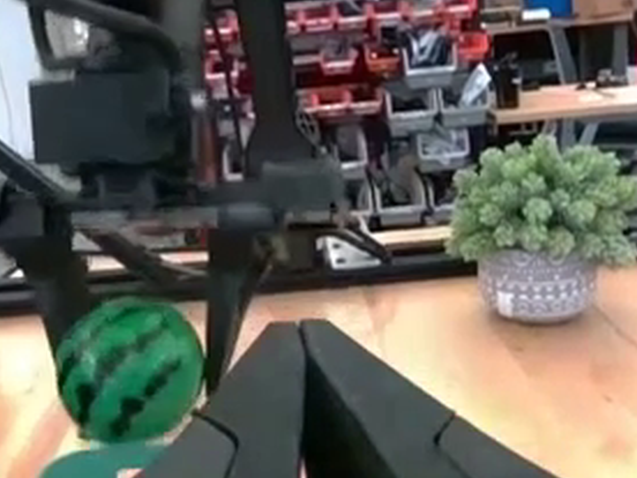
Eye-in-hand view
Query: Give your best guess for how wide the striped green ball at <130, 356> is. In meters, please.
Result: 0.056
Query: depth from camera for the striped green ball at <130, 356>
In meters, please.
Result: 0.286
